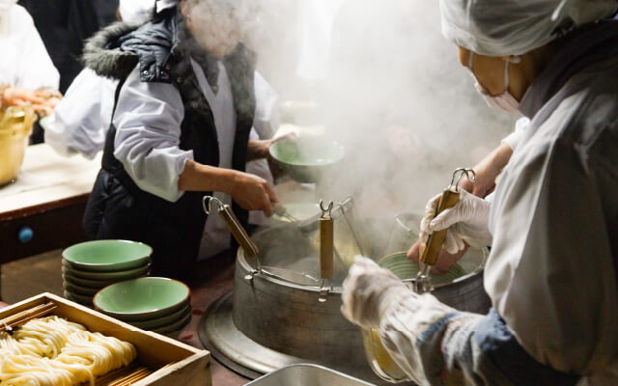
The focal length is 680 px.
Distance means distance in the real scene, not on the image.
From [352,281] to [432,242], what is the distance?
1.27 ft

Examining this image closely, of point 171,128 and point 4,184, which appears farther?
point 4,184

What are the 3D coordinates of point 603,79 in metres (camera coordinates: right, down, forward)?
(0.50, -0.19, 1.16)

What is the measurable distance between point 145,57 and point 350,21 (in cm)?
117

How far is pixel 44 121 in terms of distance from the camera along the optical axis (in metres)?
3.76

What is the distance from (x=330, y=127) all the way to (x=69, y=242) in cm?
148

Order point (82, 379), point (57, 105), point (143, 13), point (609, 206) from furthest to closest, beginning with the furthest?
point (57, 105)
point (143, 13)
point (82, 379)
point (609, 206)

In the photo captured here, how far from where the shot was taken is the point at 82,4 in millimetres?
5586

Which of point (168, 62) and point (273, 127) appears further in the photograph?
point (273, 127)

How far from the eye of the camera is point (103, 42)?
2852 millimetres

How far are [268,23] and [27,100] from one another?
1.32 metres

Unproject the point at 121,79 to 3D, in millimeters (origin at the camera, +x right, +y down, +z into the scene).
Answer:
(-746, -451, 2713)

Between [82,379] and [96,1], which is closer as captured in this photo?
[82,379]

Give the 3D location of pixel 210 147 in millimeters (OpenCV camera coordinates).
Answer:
(-409, -190, 2820)

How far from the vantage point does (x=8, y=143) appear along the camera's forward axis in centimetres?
333

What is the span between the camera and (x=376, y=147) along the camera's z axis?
335 cm

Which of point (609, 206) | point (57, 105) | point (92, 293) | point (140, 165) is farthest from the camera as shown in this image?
point (57, 105)

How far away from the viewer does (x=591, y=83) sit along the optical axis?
116cm

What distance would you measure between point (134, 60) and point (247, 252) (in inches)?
41.1

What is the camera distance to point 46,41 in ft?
18.5

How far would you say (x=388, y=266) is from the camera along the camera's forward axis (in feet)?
7.07

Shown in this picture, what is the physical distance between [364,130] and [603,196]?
236 centimetres

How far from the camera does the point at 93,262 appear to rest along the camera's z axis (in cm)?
228
